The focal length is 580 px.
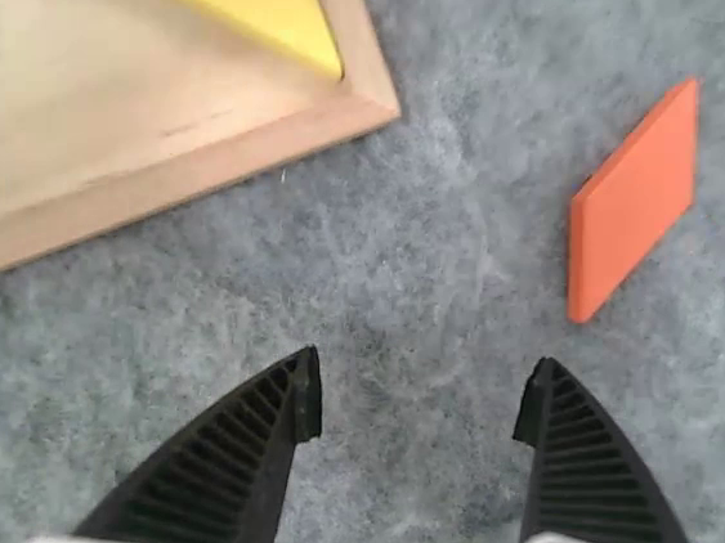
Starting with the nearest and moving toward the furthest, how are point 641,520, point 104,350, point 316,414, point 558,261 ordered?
point 641,520 < point 316,414 < point 104,350 < point 558,261

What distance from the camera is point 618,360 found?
176 millimetres

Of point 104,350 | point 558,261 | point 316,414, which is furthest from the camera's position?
point 558,261

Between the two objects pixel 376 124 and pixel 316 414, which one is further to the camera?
pixel 376 124

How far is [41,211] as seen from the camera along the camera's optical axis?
138 millimetres

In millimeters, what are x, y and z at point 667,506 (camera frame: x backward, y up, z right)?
(-86, -35, 45)

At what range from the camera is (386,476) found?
16.4 centimetres

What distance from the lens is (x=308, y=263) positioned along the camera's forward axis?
0.510ft

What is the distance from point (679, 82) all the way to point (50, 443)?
0.659 ft

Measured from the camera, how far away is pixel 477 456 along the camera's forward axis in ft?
0.555

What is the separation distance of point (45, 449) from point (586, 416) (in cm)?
12.8

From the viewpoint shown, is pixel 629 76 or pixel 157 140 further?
pixel 629 76

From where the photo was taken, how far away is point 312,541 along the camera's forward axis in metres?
0.161

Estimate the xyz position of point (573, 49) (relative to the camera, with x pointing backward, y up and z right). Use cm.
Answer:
(-16.6, 6.3, 6.0)

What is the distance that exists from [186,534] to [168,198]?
84mm

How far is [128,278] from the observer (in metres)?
0.147

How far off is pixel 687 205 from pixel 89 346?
0.553 feet

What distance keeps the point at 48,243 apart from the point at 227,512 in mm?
83

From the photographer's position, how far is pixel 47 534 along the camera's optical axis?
14.8 cm

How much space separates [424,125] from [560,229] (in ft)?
0.165

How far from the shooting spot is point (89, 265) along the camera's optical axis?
0.145 meters

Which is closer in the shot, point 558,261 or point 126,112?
point 126,112

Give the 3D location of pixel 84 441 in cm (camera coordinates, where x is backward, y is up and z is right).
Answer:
(-14.8, -4.3, -7.0)
